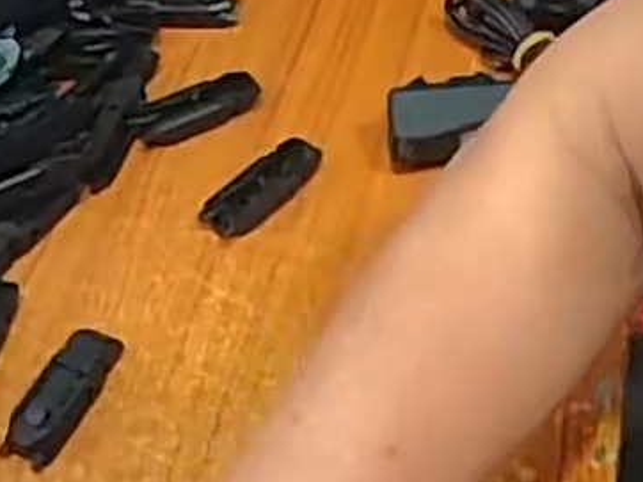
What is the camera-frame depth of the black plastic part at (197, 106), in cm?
56.8
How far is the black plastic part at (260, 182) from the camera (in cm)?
53.2
